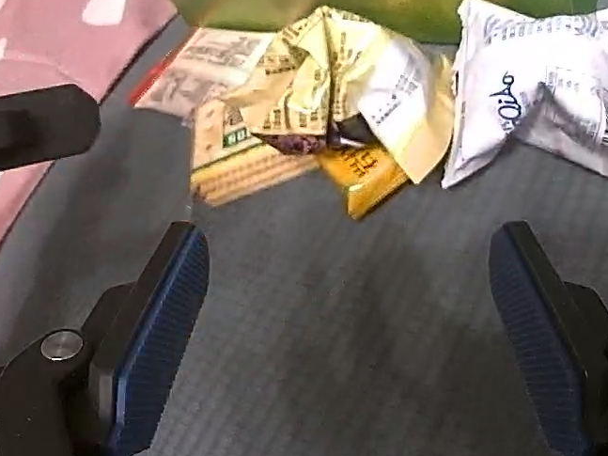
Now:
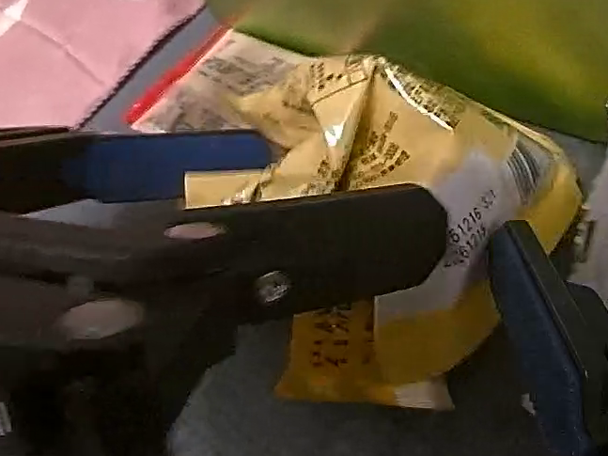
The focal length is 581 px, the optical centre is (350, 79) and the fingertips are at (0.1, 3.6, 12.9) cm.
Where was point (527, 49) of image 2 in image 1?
out of view
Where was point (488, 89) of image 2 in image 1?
[394, 19]
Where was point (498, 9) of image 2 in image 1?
out of view
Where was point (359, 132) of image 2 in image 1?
[328, 51]
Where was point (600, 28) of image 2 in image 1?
out of view
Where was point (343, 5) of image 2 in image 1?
out of view
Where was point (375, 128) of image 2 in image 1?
[336, 46]
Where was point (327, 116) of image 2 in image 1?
[308, 46]
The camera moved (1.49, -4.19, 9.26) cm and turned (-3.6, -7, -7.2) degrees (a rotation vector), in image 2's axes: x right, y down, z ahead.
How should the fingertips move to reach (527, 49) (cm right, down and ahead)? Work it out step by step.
Same point in image 1: out of view, so can't triangulate
Estimated depth ≈ 15.5 cm
Right of the camera ≈ 4.9 cm
Down from the camera ≈ -0.8 cm
From the fingertips = (right, down, depth) − fingertips = (4.9, -0.8, 15.5) − (0.1, 3.6, 12.9) = (4.8, -4.4, 2.6) cm
Would the fingertips close on that exact spot? no
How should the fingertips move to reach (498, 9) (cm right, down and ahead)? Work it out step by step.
Same point in image 1: out of view, so can't triangulate
Estimated depth ≈ 15.2 cm
Right of the camera = (x − centre x) × depth ÷ focal length = (498 − 350) × 15.2 ÷ 581 = 3.9 cm
Down from the camera = (y − centre y) × depth ÷ focal length = (9 − 79) × 15.2 ÷ 581 = -1.8 cm
From the fingertips = (right, down, depth) − fingertips = (3.9, -1.8, 15.2) − (0.1, 3.6, 12.9) = (3.8, -5.4, 2.3) cm
Would the fingertips close on that exact spot? no
